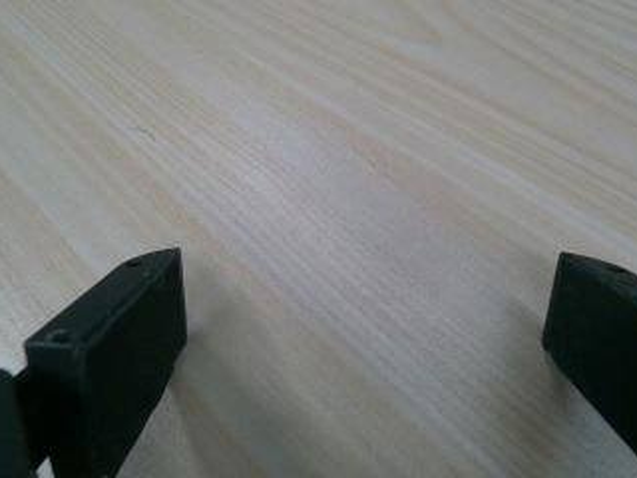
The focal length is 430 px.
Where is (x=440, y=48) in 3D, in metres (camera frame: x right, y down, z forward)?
(0.042, -0.066, 0.149)

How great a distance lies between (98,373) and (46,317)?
59mm

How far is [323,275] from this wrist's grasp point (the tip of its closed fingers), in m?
0.009

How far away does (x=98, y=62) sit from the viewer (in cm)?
14.7

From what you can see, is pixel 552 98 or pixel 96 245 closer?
pixel 96 245

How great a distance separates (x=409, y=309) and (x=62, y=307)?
0.08 m

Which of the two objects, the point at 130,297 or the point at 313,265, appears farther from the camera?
the point at 313,265

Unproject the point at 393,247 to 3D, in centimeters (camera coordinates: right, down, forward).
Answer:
(1.9, 0.2, 11.3)

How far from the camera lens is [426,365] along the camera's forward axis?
0.10 meters

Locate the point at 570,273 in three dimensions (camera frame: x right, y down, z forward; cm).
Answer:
(4.7, 0.6, 8.0)

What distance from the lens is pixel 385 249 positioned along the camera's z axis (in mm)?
113

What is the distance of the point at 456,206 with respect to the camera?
0.390ft

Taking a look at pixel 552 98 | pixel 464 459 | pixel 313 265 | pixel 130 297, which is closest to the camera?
pixel 130 297

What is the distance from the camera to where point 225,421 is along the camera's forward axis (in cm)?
9.4

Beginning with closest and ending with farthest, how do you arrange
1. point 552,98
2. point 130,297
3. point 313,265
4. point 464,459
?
point 130,297 < point 464,459 < point 313,265 < point 552,98

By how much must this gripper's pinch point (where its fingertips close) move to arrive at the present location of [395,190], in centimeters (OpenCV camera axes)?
(1.2, -2.0, 0.9)

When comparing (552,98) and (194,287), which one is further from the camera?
(552,98)

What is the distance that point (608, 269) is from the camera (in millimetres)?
76

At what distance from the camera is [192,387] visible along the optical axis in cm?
9.7

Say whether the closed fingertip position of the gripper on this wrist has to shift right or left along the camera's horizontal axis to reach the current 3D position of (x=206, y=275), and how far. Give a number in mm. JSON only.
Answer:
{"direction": "left", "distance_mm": 38}

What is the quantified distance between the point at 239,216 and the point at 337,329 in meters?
0.04

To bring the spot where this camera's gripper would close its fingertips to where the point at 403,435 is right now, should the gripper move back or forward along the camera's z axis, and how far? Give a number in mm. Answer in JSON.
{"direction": "back", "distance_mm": 21}

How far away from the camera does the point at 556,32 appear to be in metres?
0.15

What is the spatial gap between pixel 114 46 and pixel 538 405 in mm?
168

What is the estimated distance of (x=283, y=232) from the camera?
115mm

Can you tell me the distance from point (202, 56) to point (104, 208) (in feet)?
0.21

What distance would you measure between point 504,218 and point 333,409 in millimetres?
68
